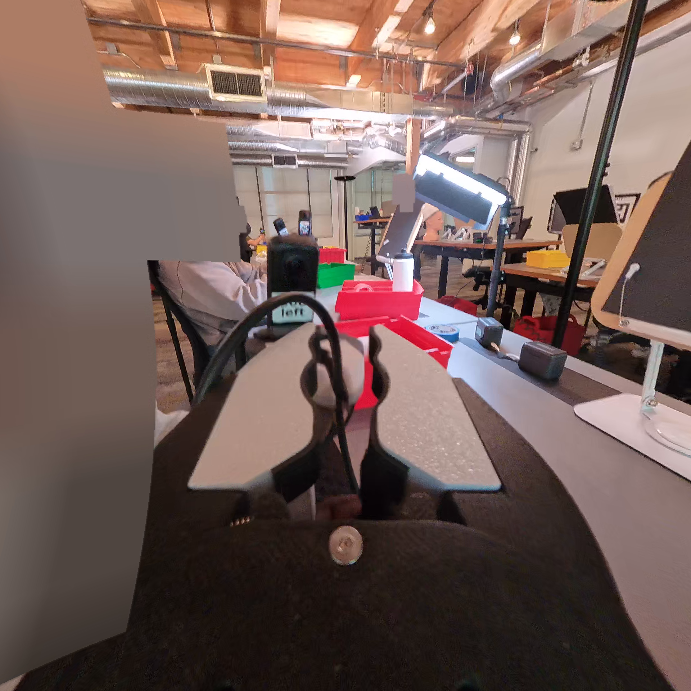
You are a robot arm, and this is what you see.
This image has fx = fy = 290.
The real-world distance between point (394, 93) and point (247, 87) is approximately 2.29 metres.
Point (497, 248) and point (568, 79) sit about 5.04 metres from each other.
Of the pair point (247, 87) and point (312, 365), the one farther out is point (247, 87).
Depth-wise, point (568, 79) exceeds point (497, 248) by 2.94 metres.
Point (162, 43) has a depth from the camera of 3.42 metres.
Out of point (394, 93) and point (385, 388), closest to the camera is point (385, 388).
